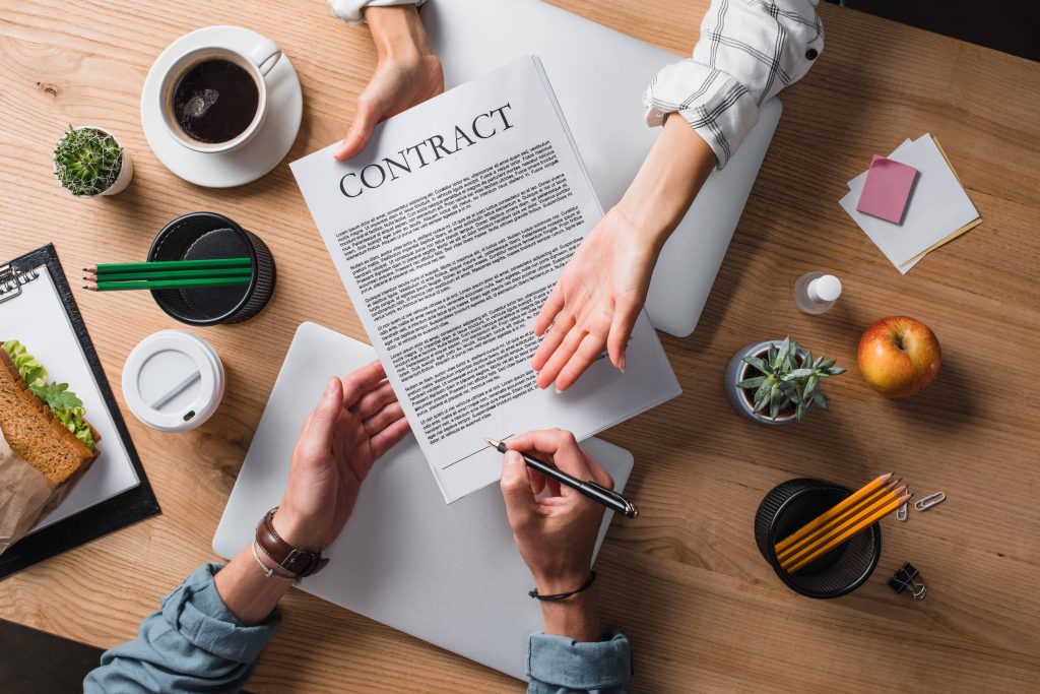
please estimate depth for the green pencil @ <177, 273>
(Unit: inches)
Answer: Approx. 25.3 in
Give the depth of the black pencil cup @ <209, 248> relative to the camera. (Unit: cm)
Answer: Approx. 68.1 cm
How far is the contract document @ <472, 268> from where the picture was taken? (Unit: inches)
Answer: Approx. 24.7 in
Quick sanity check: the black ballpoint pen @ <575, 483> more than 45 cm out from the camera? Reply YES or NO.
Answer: YES
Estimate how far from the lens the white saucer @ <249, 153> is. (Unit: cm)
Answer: Approx. 68.3 cm
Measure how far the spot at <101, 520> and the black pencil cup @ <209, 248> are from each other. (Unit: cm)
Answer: Approx. 25.5 cm
